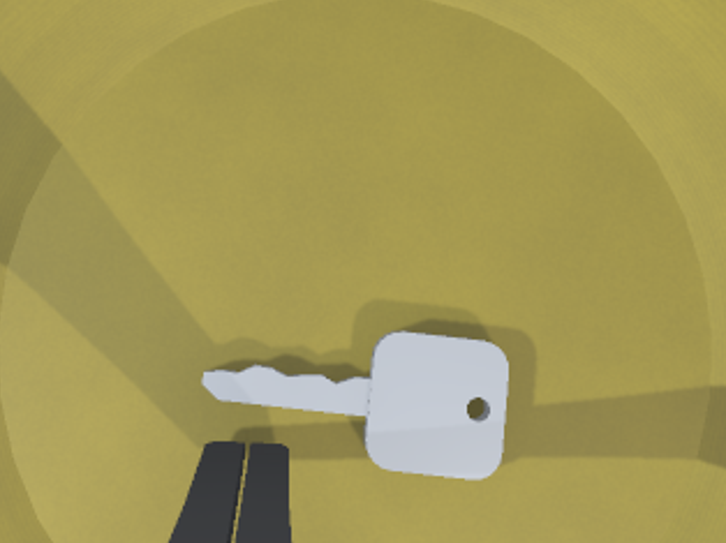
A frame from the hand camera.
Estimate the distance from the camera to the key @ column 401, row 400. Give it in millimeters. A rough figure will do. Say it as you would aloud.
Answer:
One hundred twenty-eight millimetres
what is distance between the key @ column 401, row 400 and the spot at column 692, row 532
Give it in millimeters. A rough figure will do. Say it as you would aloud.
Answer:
Fifty-five millimetres
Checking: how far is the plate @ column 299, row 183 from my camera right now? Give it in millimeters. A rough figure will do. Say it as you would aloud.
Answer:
One hundred thirty-one millimetres
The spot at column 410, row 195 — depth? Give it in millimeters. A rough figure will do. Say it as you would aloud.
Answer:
One hundred thirty-three millimetres
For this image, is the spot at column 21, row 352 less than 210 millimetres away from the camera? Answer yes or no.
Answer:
Yes
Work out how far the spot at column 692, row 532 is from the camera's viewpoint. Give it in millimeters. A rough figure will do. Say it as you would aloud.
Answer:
One hundred thirty-four millimetres
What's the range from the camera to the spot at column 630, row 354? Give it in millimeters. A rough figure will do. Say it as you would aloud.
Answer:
One hundred thirty-six millimetres
